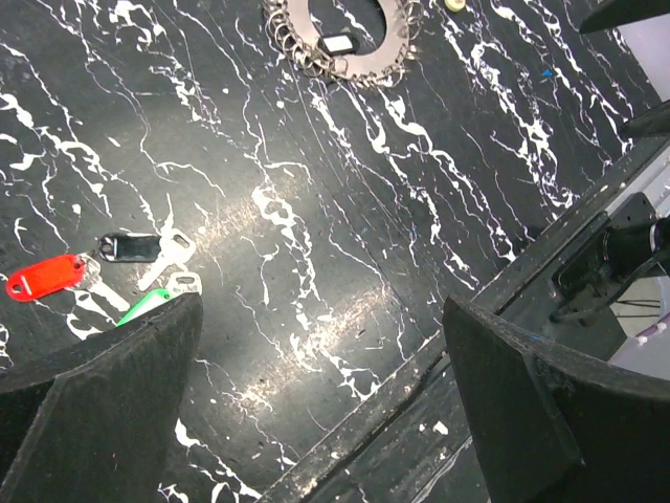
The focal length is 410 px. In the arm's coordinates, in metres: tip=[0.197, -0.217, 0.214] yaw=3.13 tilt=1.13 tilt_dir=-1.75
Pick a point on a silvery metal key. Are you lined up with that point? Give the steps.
Silvery metal key: at (178, 248)
Going straight down, the gripper lands at: (237, 329)
Error right in the picture ≈ -0.051 m
Error up in the picture ≈ 0.060 m
Picture right, in the arm's axes = (cos(yaw), sin(yaw)) = (cos(3.13), sin(3.13)) = (-1.000, 0.012)
Picture up, in the arm's axes = (-sin(yaw), cos(yaw)) = (-0.012, -1.000)
Move = error right × picture right + error up × picture up = -0.051 × (-1.000, 0.012) + 0.060 × (-0.012, -1.000) = (0.050, -0.061) m
Target = tip + move = (0.197, -0.217) + (0.050, -0.061) = (0.247, -0.278) m
Distance to move = √(0.050² + (-0.061)²) = 0.079 m
Lined up (within 0.02 m)? 0.079 ≥ 0.02, so no
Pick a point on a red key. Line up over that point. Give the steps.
Red key: at (31, 283)
Going straight down, the gripper lands at: (237, 329)
Error right in the picture ≈ -0.145 m
Error up in the picture ≈ 0.027 m
Picture right, in the arm's axes = (cos(yaw), sin(yaw)) = (cos(3.13), sin(3.13)) = (-1.000, 0.012)
Picture up, in the arm's axes = (-sin(yaw), cos(yaw)) = (-0.012, -1.000)
Move = error right × picture right + error up × picture up = -0.145 × (-1.000, 0.012) + 0.027 × (-0.012, -1.000) = (0.145, -0.029) m
Target = tip + move = (0.197, -0.217) + (0.145, -0.029) = (0.342, -0.246) m
Distance to move = √(0.145² + (-0.029)²) = 0.148 m
Lined up before moving (within 0.02 m)? 0.148 ≥ 0.02, so no
